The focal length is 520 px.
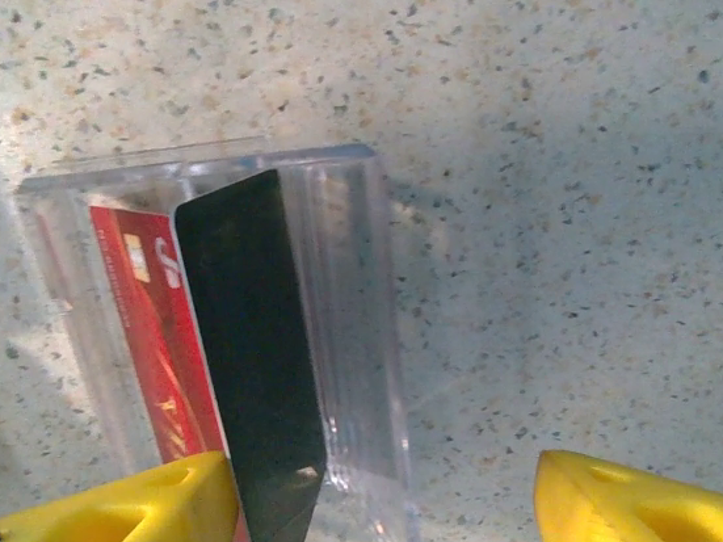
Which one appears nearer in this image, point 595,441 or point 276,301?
point 276,301

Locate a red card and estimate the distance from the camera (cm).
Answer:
(154, 347), 12.7 cm

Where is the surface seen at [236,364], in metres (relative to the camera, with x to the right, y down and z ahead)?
(-0.023, 0.018, 0.097)

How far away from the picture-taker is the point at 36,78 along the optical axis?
13.3cm

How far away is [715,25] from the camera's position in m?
0.14

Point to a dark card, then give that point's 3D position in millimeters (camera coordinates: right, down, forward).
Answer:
(252, 360), at (-21, 18, 101)

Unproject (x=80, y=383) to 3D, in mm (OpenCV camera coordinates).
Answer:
(-85, 34, 157)

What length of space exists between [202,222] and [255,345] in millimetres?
27

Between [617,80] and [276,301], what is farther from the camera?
[617,80]

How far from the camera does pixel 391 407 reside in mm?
165

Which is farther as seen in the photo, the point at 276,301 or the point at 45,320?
the point at 45,320

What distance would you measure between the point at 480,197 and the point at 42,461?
0.524ft

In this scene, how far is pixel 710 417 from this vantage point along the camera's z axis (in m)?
0.17

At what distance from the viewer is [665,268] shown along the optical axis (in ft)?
0.52

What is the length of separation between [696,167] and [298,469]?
14.1 centimetres

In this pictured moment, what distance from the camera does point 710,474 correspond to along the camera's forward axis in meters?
0.18

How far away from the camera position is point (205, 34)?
13.2cm

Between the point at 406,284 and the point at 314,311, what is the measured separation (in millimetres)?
29

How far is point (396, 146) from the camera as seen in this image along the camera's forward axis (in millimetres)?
143
